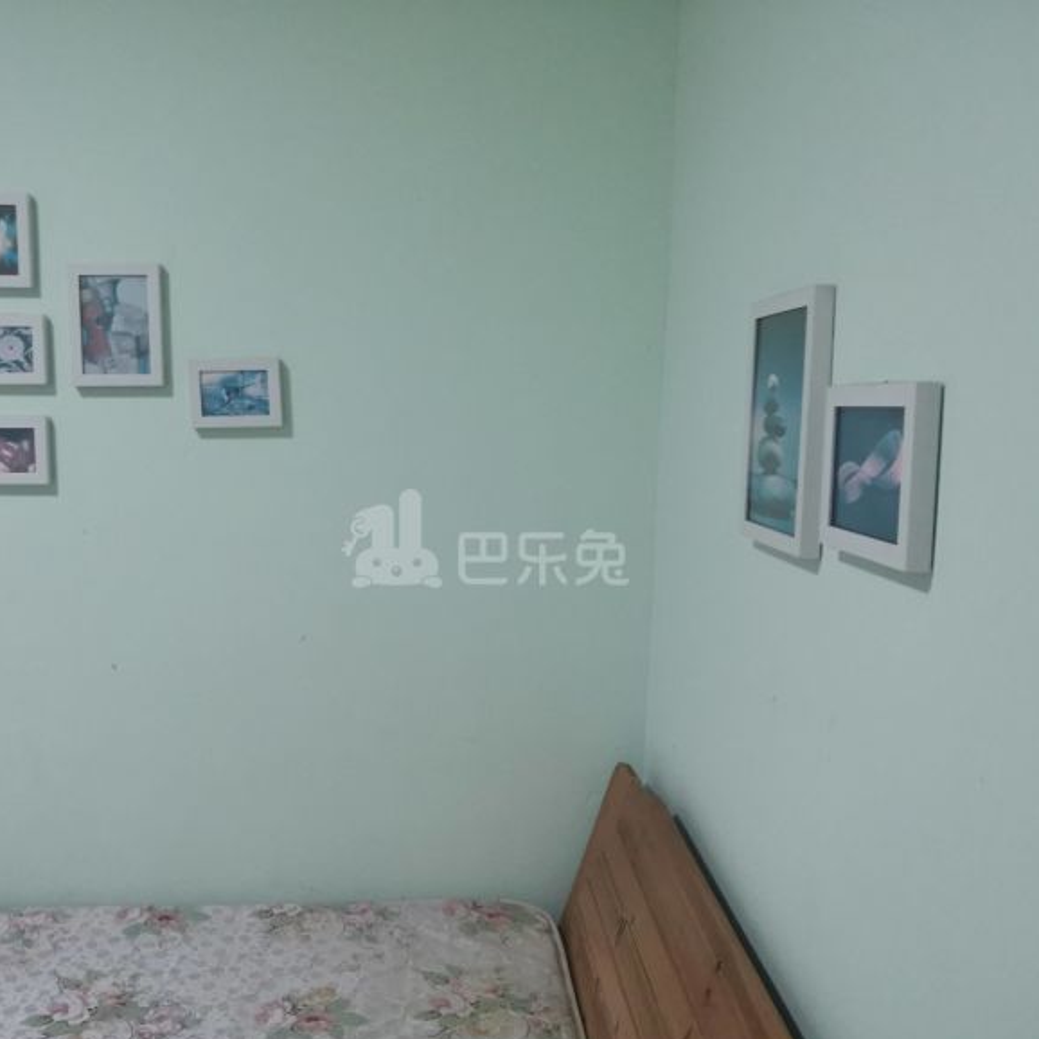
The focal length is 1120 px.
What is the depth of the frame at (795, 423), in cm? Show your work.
Edges: (795, 290), (779, 555)
Actual size ≈ 31.6 cm
Size in the image = √((795 - 779)² + (555 - 290)²) = 265 px
Distance = focal length × actual size / size in the image = 1120 × 31.6 / 265 = 133.6 cm
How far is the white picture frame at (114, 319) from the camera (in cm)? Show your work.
Edges: (119, 266), (119, 388)
Actual size ≈ 22.3 cm
Size in the image = 388 - 266 = 122 px
Distance = focal length × actual size / size in the image = 1120 × 22.3 / 122 = 204.7 cm
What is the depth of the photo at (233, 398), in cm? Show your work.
Edges: (193, 394), (284, 394)
Actual size ≈ 16.7 cm
Size in the image = 284 - 193 = 91 px
Distance = focal length × actual size / size in the image = 1120 × 16.7 / 91 = 205.5 cm
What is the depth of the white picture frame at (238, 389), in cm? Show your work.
Edges: (193, 394), (283, 394)
Actual size ≈ 16.6 cm
Size in the image = 283 - 193 = 90 px
Distance = focal length × actual size / size in the image = 1120 × 16.6 / 90 = 206.6 cm
